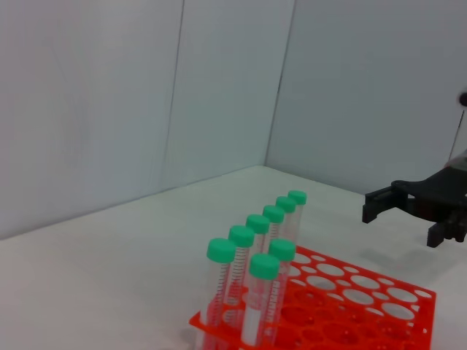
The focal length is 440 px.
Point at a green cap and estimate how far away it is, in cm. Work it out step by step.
Pixel: (265, 265)
Endpoints: (250, 264), (278, 268)
Span in the image = √((278 − 250)² + (268 − 264)²) = 28 px
True span ≈ 2.0 cm
Depth = focal length × true span ÷ span in the image = 440 × 2.0 ÷ 28 = 31.4 cm
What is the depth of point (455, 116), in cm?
86.7
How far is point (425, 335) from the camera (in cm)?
36.6
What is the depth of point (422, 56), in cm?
87.7
